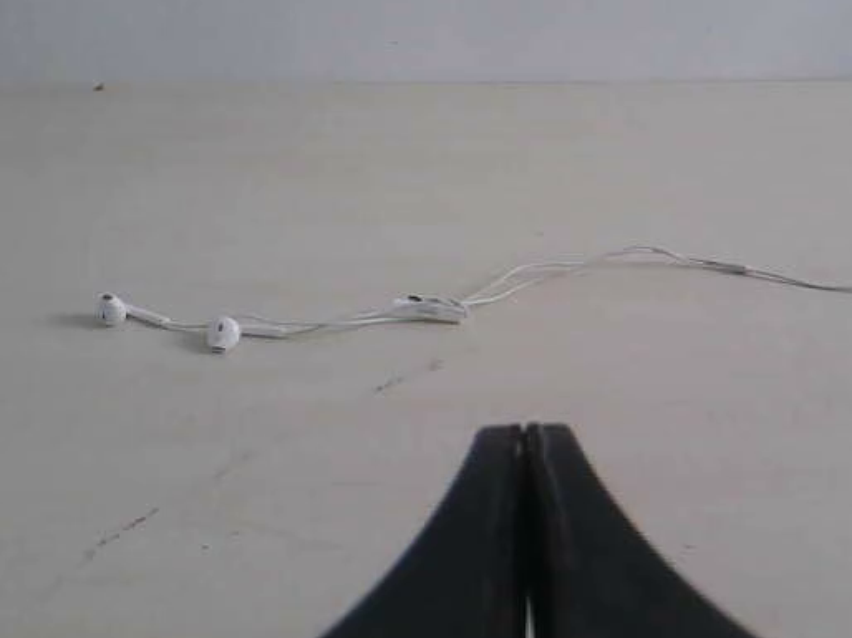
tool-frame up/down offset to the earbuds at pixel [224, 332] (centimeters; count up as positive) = -10
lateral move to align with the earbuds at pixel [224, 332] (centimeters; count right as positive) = -14
